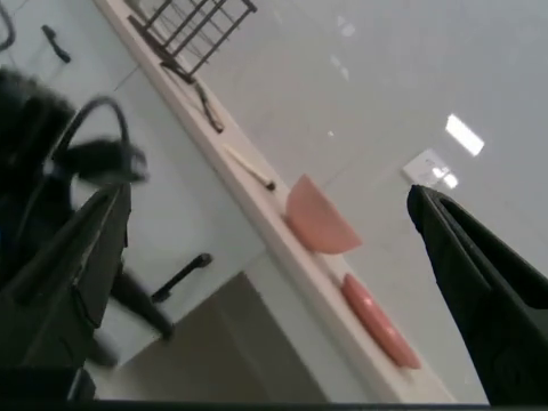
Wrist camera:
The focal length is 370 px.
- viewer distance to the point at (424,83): 107.1 cm
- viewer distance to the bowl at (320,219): 55.8 cm
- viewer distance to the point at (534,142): 96.2 cm
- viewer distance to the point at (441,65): 106.4 cm
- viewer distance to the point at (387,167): 106.1 cm
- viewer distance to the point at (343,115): 112.9 cm
